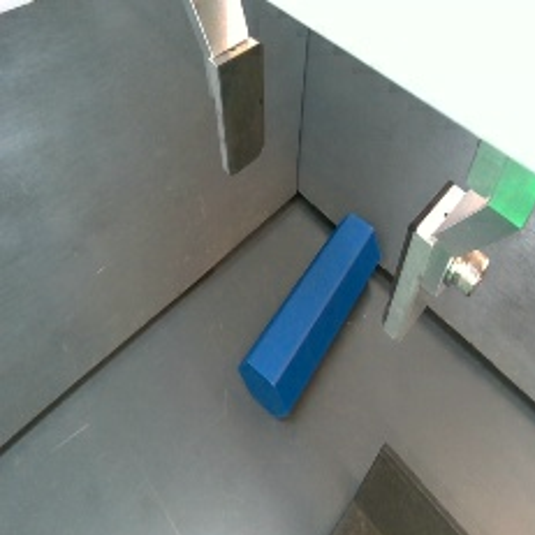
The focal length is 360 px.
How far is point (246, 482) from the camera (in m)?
0.272
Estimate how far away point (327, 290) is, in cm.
29.8
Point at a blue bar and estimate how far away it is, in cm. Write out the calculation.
Location: (311, 316)
Edges: (287, 298), (338, 330)
Size in the image = √((338 - 287)² + (330 - 298)²) = 60 px
Real size ≈ 4.8 cm
Distance = focal length × real size / size in the image = 360 × 4.8 / 60 = 28.8 cm
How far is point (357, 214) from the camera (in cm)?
37.2
